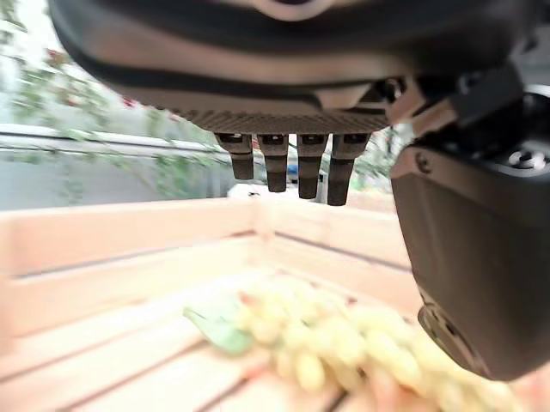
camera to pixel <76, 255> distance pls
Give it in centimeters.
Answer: About 31 centimeters.
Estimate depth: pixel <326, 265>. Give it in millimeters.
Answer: About 409 millimeters.
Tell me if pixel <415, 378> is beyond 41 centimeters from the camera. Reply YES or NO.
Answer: NO.
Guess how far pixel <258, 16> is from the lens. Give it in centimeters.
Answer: About 4 centimeters.
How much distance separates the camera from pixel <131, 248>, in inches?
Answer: About 14 inches.
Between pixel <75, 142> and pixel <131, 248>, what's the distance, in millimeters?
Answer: About 551 millimeters.
